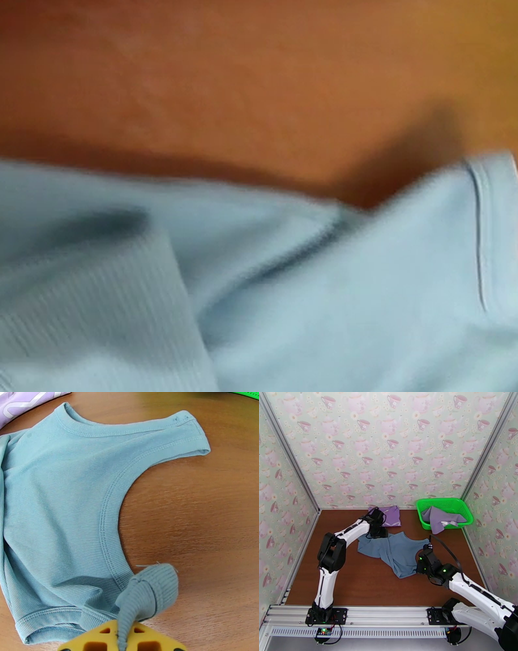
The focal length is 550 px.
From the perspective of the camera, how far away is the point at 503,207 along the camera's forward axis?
17.6 centimetres

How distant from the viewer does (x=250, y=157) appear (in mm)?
151

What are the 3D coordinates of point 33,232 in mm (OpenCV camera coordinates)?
(-53, 8, 122)

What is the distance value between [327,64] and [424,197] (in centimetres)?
5.0

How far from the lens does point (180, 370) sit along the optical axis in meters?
0.128

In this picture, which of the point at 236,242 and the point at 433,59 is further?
the point at 433,59

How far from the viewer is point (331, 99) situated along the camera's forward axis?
6.46 inches

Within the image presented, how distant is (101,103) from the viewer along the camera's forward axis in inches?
5.15

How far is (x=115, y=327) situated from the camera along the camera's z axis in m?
0.121

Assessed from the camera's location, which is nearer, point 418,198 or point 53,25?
point 53,25

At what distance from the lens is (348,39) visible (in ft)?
0.552

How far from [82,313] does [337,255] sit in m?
0.075

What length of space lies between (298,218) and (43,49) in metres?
0.081

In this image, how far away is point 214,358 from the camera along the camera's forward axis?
143mm

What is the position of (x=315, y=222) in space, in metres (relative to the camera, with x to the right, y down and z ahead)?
(0.016, 0.007, 0.156)

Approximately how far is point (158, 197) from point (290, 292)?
0.154 feet

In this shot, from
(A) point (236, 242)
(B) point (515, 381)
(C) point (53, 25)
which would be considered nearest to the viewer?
(C) point (53, 25)

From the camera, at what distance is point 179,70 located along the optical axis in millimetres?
141

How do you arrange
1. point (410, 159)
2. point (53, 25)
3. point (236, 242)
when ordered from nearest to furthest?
1. point (53, 25)
2. point (236, 242)
3. point (410, 159)

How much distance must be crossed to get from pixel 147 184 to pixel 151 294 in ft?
0.092

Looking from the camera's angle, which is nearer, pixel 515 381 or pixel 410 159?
pixel 410 159

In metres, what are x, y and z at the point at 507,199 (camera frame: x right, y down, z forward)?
(0.087, -0.002, 0.176)

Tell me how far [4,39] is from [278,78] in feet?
0.246
